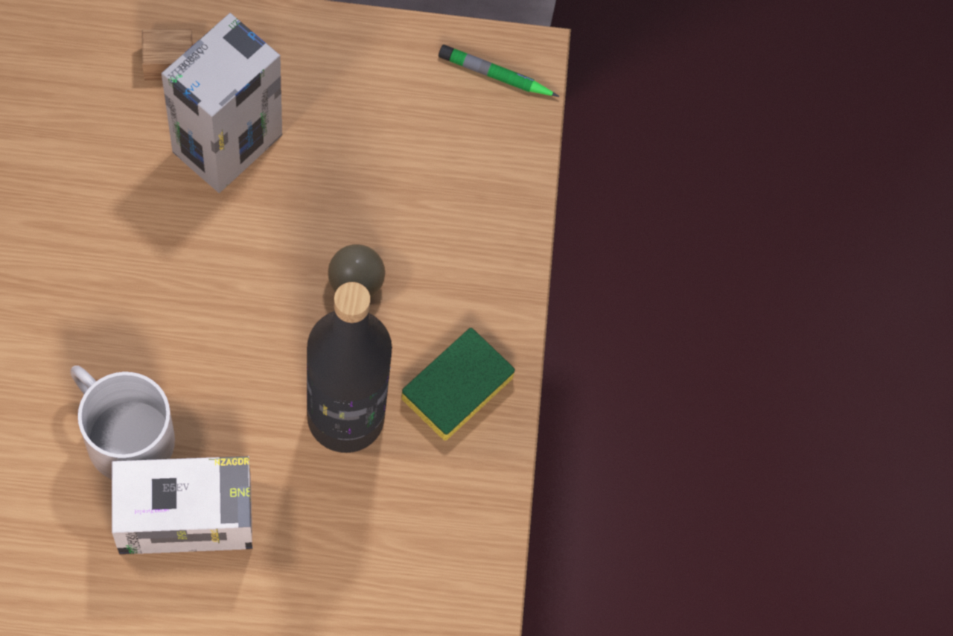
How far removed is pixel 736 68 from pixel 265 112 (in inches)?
47.29

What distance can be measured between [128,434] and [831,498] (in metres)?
1.184

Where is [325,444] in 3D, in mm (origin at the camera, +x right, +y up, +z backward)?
(-146, -123, -1940)

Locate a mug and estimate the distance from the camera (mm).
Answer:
(123, 418), 1938 mm

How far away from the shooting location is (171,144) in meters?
2.032

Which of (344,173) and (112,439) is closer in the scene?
(112,439)

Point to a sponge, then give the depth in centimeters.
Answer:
(458, 383), 195.6 centimeters

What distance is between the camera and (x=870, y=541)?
2.753 m

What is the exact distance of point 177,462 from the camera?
1850 millimetres

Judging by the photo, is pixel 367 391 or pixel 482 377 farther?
pixel 482 377

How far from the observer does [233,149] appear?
198.5 cm

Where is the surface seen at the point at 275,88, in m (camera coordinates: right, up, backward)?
(-0.196, 0.225, -1.963)

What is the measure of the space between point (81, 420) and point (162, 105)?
38.3 centimetres

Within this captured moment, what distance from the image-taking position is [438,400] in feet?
6.393

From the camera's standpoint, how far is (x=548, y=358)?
2.816 metres

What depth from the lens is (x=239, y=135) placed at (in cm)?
197.1

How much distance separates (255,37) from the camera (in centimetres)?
191.7

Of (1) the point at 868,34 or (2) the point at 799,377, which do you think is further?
(1) the point at 868,34

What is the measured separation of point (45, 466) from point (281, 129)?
1.377ft
